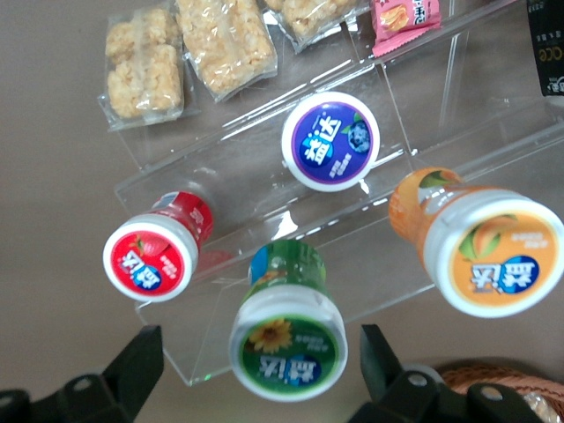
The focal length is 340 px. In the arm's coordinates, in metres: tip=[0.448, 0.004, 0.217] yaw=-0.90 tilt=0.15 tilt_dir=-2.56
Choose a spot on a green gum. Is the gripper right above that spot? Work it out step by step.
Green gum: at (288, 338)
Spot straight below the gripper: (264, 328)
Gap right in the image: about 0.011 m
Gap up in the image: about -0.002 m
Image right, in the arm's axes = (cos(yaw), sin(yaw)) = (cos(-0.90), sin(-0.90)) = (0.622, -0.783)
Image up, in the arm's axes = (-sin(yaw), cos(yaw)) = (0.783, 0.622)
Move = gap right * image right + gap up * image up = 0.011 * (0.622, -0.783) + (-0.002) * (0.783, 0.622) = (0.005, -0.010) m
New position = tip + move = (0.448, 0.004) + (0.005, -0.010) = (0.453, -0.006) m
Length of the move = sqrt(0.005^2 + (-0.010)^2) = 0.011 m
Lined up (within 0.02 m)? 0.011 < 0.02, so yes
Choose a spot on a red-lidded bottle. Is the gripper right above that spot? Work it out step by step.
Red-lidded bottle: at (154, 256)
Spot straight below the gripper: (264, 328)
Gap right in the image: about -0.072 m
Gap up in the image: about 0.012 m
Image right, in the arm's axes = (cos(yaw), sin(yaw)) = (cos(-0.90), sin(-0.90)) = (0.622, -0.783)
Image up, in the arm's axes = (-sin(yaw), cos(yaw)) = (0.783, 0.622)
Move = gap right * image right + gap up * image up = -0.072 * (0.622, -0.783) + 0.012 * (0.783, 0.622) = (-0.035, 0.064) m
New position = tip + move = (0.448, 0.004) + (-0.035, 0.064) = (0.413, 0.068) m
Length of the move = sqrt((-0.035)^2 + 0.064^2) = 0.073 m
Lined up (within 0.02 m)? 0.073 >= 0.02, so no
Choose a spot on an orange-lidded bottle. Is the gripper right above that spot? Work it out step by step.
Orange-lidded bottle: at (485, 251)
Spot straight below the gripper: (264, 328)
Gap right in the image: about 0.092 m
Gap up in the image: about 0.038 m
Image right, in the arm's axes = (cos(yaw), sin(yaw)) = (cos(-0.90), sin(-0.90)) = (0.622, -0.783)
Image up, in the arm's axes = (-sin(yaw), cos(yaw)) = (0.783, 0.622)
Move = gap right * image right + gap up * image up = 0.092 * (0.622, -0.783) + 0.038 * (0.783, 0.622) = (0.087, -0.048) m
New position = tip + move = (0.448, 0.004) + (0.087, -0.048) = (0.535, -0.044) m
Length of the move = sqrt(0.087^2 + (-0.048)^2) = 0.099 m
Lined up (within 0.02 m)? 0.099 >= 0.02, so no
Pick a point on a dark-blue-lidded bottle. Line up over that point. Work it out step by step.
Dark-blue-lidded bottle: at (330, 142)
Spot straight below the gripper: (264, 328)
Gap right in the image: about 0.034 m
Gap up in the image: about 0.079 m
Image right, in the arm's axes = (cos(yaw), sin(yaw)) = (cos(-0.90), sin(-0.90)) = (0.622, -0.783)
Image up, in the arm's axes = (-sin(yaw), cos(yaw)) = (0.783, 0.622)
Move = gap right * image right + gap up * image up = 0.034 * (0.622, -0.783) + 0.079 * (0.783, 0.622) = (0.083, 0.023) m
New position = tip + move = (0.448, 0.004) + (0.083, 0.023) = (0.531, 0.027) m
Length of the move = sqrt(0.083^2 + 0.023^2) = 0.086 m
Already lined up (within 0.02 m)? 0.086 >= 0.02, so no
